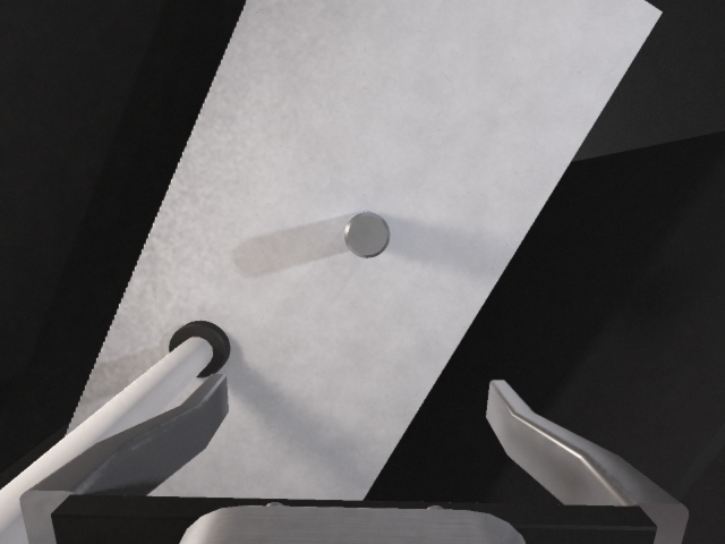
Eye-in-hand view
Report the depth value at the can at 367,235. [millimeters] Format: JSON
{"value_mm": 402}
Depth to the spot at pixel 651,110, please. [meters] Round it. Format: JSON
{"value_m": 1.29}
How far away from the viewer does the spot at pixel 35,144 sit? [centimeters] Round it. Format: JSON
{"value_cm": 54}
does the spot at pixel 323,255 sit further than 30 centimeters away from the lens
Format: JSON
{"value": true}
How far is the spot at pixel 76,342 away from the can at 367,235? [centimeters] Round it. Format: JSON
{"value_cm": 93}
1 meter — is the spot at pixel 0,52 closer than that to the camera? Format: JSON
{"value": true}
